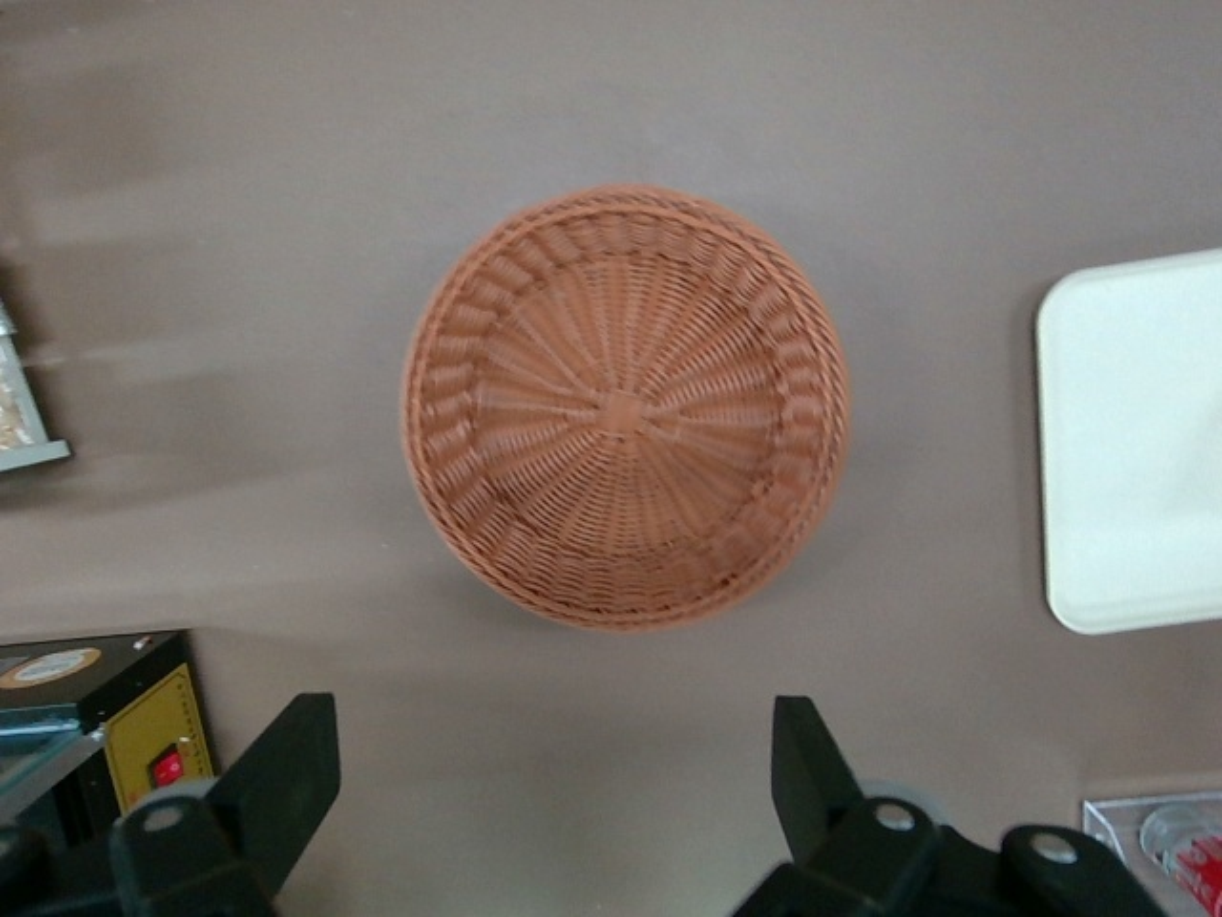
Does the round reddish-brown basket at column 625, row 381 fit in 64 cm of space side to side? Yes.
how far away is the round reddish-brown basket at column 625, row 381 from the camera in this shot 52.5 cm.
